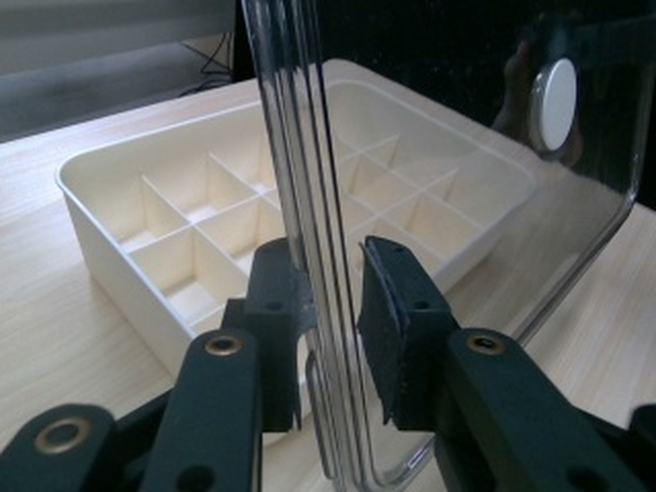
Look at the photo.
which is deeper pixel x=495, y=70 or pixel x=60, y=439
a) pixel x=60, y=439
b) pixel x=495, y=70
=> b
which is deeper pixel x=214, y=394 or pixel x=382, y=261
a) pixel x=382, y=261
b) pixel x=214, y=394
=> a
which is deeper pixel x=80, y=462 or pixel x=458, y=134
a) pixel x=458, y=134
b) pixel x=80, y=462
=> a
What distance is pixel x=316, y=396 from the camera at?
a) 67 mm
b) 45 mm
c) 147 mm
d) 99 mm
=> d
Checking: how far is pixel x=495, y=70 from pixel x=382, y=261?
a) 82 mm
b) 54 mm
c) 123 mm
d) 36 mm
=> c
